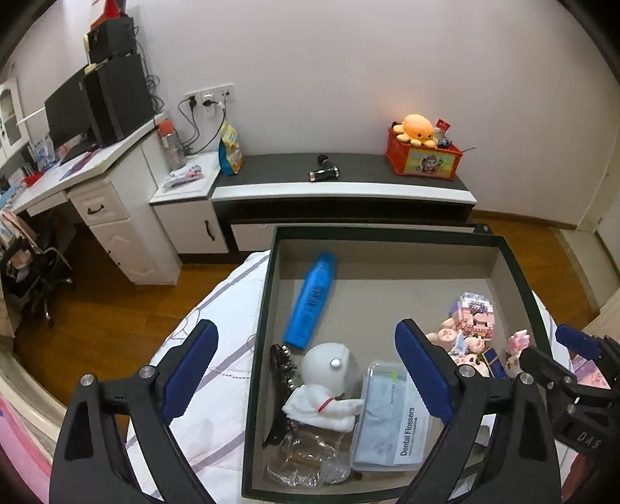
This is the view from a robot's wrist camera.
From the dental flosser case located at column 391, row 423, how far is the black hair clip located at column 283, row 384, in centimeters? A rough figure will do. About 9 cm
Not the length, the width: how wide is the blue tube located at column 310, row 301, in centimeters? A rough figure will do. About 3 cm
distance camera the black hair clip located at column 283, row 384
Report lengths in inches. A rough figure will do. About 7 in
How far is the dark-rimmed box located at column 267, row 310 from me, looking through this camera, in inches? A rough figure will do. About 8 in
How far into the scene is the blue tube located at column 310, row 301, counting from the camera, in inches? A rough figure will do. About 9 in
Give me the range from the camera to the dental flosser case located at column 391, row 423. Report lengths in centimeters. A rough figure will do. About 13 cm
